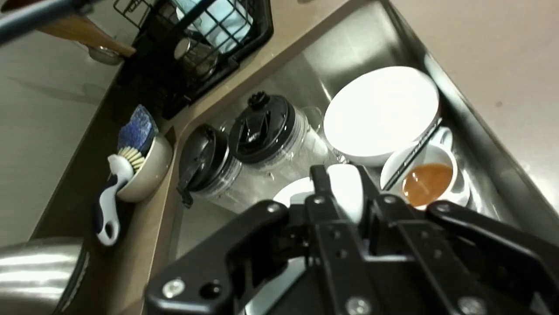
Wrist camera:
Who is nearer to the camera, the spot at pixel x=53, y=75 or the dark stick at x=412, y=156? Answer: dark stick at x=412, y=156
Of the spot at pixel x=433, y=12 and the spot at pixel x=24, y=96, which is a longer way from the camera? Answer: spot at pixel x=24, y=96
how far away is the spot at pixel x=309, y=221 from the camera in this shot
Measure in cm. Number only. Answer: 11
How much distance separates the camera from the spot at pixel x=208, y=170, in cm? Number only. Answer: 42
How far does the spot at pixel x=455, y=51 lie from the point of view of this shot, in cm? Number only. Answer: 27
